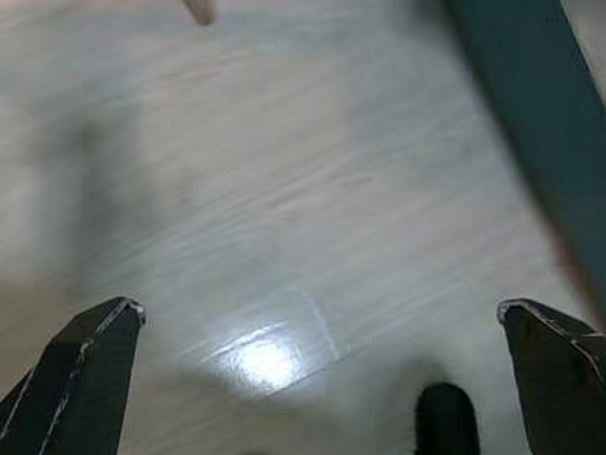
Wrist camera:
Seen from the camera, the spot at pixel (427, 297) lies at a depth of 718 mm.
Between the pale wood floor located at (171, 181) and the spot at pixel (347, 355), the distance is 277 mm.
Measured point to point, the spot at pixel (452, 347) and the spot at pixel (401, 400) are 86 mm apart.
